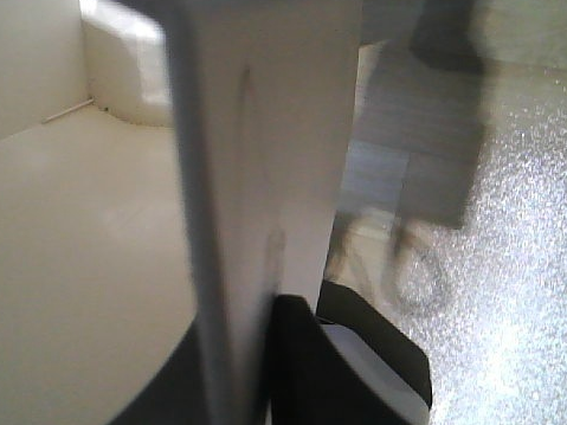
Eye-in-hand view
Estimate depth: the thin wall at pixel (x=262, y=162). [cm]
11 cm
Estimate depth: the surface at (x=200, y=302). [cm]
8 cm
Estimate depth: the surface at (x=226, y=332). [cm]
8 cm
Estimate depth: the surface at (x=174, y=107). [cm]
7 cm
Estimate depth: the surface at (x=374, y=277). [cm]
74 cm
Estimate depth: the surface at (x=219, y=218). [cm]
8 cm
